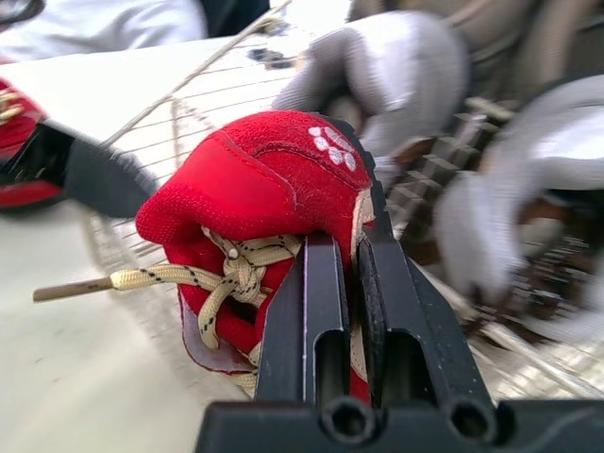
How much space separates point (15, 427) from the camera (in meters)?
0.19

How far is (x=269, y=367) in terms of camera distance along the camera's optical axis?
0.06 m

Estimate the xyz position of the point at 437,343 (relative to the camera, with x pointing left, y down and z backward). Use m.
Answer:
(-0.022, 0.020, -0.060)

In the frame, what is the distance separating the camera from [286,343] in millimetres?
61

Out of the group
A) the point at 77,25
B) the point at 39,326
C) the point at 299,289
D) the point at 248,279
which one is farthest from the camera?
the point at 77,25

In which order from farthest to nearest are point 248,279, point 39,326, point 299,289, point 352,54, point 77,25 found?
point 77,25, point 39,326, point 352,54, point 248,279, point 299,289

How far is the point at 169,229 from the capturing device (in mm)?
102

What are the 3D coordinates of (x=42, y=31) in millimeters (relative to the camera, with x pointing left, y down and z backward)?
(494, -366, -687)

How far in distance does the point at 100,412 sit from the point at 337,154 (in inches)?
8.12

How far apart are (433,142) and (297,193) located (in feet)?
0.39

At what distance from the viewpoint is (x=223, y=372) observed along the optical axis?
0.368ft

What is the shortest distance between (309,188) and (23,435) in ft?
0.71

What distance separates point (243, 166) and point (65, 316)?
223 mm

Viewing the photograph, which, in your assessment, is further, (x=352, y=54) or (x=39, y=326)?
(x=39, y=326)

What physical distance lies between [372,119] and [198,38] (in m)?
0.73

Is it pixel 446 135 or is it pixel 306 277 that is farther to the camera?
pixel 446 135

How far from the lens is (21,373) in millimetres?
213

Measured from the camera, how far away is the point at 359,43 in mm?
164

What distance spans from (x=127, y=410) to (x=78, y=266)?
0.12 m

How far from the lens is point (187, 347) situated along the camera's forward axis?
0.11m

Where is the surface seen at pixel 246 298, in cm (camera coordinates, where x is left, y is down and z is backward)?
(1.6, 2.1, -10.5)

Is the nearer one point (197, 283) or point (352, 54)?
point (197, 283)

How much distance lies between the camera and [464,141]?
0.567 ft
